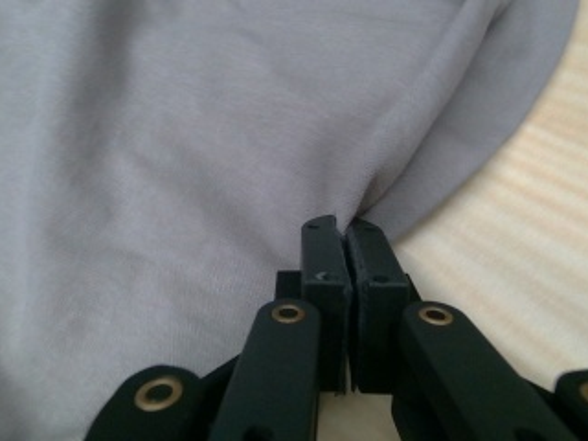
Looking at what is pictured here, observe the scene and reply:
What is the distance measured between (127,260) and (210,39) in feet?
0.320

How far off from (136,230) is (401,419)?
0.082 metres

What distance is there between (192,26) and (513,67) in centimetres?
12.2

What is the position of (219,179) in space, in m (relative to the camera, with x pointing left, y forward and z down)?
(0.022, 0.117, -0.012)

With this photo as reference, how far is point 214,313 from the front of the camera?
93mm

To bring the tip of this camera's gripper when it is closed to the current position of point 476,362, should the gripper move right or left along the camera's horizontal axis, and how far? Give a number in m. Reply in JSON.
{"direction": "right", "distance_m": 0.017}

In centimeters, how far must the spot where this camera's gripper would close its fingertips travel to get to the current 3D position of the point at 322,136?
3.1

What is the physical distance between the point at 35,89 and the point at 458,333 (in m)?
0.169

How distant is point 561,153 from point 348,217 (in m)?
0.077

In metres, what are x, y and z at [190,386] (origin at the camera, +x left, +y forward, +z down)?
(0.015, 0.058, 0.024)

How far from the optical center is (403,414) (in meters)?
0.073

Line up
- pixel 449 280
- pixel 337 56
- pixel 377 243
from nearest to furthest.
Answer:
pixel 377 243, pixel 449 280, pixel 337 56

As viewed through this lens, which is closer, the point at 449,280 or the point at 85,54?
the point at 449,280

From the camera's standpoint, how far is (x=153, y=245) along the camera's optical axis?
107 millimetres

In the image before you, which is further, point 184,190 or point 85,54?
point 85,54

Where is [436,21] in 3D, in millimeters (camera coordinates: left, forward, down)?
(-51, 141, -71)

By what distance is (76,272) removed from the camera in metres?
0.105

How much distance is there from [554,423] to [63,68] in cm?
17.7

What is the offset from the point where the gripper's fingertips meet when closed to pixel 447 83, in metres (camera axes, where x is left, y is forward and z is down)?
(-0.035, 0.003, -0.046)

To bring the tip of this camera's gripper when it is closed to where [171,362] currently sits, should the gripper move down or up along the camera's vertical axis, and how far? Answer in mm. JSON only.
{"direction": "down", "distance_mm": 25}

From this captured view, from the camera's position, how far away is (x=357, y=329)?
2.97 inches

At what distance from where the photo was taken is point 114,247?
0.110m

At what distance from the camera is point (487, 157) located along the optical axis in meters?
0.113

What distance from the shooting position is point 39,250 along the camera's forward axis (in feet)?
0.360

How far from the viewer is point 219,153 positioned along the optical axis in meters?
0.123

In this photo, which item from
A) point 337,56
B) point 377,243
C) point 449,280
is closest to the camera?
point 377,243
